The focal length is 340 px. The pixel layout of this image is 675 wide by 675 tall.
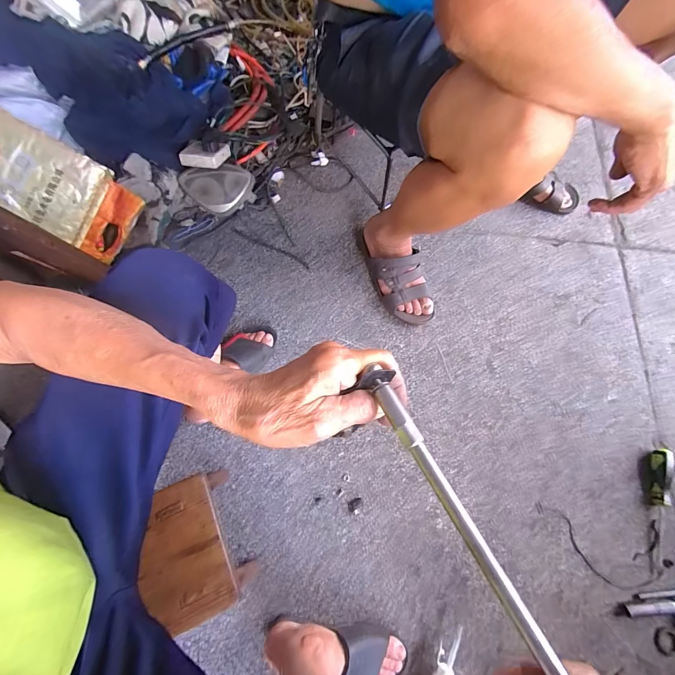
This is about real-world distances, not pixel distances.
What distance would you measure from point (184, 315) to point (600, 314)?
3.002 ft

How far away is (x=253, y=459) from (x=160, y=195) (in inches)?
26.22

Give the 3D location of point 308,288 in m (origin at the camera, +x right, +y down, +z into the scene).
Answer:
(-0.071, -0.117, 0.810)

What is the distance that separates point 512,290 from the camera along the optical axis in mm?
815

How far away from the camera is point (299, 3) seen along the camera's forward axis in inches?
43.37

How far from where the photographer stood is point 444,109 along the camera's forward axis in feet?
1.37

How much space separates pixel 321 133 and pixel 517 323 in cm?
70.3

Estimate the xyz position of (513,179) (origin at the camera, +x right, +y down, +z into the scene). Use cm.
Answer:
(20.4, -18.3, 38.9)

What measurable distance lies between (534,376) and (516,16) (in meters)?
0.65

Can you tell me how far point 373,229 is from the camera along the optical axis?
30.00 inches

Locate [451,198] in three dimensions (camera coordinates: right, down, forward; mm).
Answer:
(158, -191, 463)

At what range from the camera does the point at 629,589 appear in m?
0.63

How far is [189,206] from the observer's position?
0.84 metres

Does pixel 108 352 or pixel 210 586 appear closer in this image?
pixel 108 352

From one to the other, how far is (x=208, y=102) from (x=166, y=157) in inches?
7.10

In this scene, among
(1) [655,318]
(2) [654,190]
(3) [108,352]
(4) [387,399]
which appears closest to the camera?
(4) [387,399]

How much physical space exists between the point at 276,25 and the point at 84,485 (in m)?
1.27

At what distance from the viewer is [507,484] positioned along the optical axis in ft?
2.25

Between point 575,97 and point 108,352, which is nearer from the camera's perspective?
point 108,352

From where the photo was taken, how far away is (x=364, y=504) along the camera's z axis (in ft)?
2.18

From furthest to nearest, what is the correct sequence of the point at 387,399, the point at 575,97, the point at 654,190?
the point at 654,190, the point at 575,97, the point at 387,399

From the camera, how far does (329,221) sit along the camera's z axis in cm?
85.9

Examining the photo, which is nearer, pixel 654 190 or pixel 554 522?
pixel 654 190
